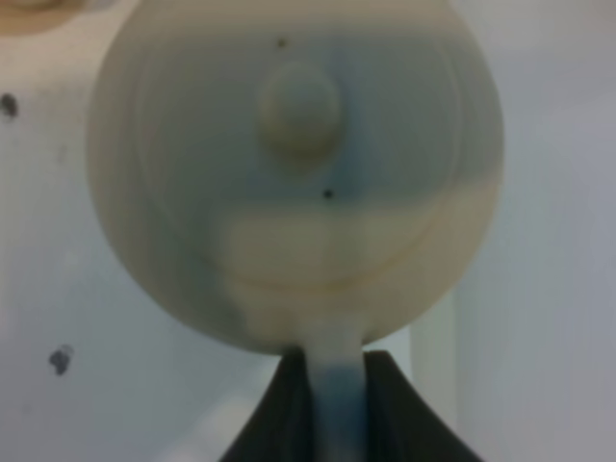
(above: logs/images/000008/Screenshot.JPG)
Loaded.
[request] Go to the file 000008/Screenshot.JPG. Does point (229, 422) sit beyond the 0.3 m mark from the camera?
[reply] nope
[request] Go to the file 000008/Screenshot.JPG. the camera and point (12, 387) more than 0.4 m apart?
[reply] nope
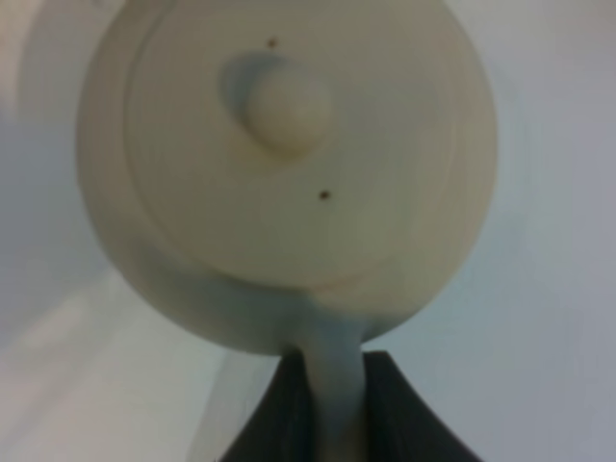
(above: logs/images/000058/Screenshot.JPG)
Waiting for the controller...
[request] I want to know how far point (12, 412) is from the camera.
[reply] 0.217 m
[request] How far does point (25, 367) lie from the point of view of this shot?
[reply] 0.214 m
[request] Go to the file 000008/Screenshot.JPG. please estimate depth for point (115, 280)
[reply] 0.206 m
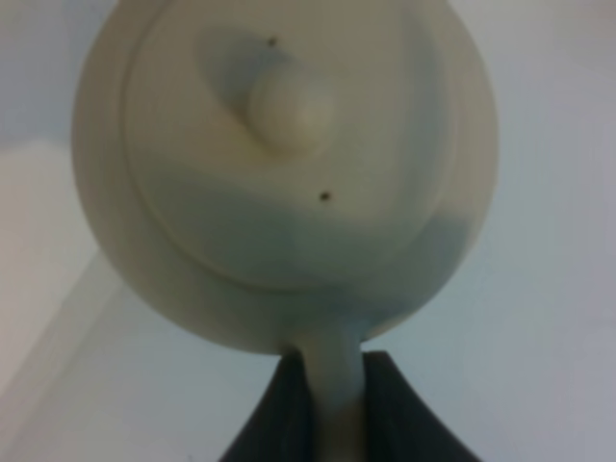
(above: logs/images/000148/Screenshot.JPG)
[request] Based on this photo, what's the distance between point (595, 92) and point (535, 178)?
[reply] 0.049 m
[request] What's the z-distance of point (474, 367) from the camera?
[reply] 0.324 m
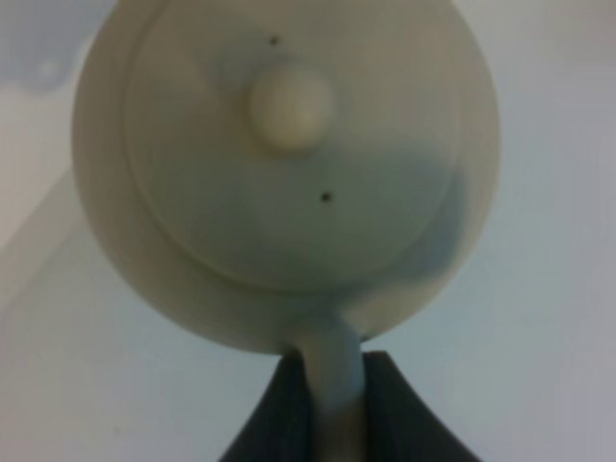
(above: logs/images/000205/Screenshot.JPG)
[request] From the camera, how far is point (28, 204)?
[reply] 0.324 m
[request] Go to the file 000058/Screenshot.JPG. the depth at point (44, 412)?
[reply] 0.234 m
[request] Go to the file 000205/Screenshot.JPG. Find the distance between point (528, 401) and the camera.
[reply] 0.334 m
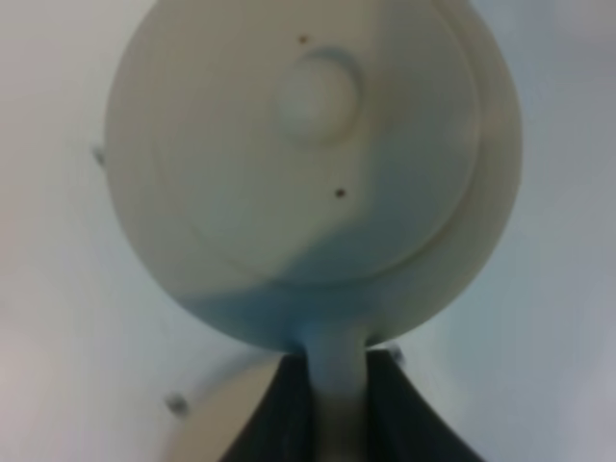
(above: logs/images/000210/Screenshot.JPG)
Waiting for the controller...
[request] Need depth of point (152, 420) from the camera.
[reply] 0.242 m
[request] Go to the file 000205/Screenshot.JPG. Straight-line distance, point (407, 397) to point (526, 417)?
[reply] 0.272 m
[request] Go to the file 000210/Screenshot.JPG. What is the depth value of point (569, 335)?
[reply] 0.278 m
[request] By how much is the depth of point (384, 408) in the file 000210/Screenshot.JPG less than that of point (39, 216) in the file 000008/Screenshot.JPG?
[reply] 0.092 m
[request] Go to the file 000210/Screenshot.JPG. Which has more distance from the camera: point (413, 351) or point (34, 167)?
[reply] point (413, 351)
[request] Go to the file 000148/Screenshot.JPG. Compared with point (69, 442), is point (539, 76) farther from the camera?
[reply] nope
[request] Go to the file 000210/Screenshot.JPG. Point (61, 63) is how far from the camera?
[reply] 0.223 m
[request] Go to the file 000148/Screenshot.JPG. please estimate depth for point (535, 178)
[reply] 0.297 m
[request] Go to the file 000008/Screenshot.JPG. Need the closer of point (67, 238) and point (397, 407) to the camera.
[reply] point (397, 407)
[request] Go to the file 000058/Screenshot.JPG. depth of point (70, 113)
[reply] 0.188 m
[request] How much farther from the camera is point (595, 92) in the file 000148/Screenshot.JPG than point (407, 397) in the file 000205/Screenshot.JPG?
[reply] 0.192 m
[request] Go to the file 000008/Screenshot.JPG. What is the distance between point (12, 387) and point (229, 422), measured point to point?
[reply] 0.096 m
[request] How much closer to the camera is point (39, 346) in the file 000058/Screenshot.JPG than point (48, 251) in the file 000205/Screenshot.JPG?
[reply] 0.115 m
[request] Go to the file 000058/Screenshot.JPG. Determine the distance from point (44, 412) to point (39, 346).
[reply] 0.035 m
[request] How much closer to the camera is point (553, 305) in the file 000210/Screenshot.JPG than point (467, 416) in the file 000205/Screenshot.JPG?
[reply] 0.061 m
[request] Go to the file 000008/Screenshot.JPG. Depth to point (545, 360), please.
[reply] 0.324 m
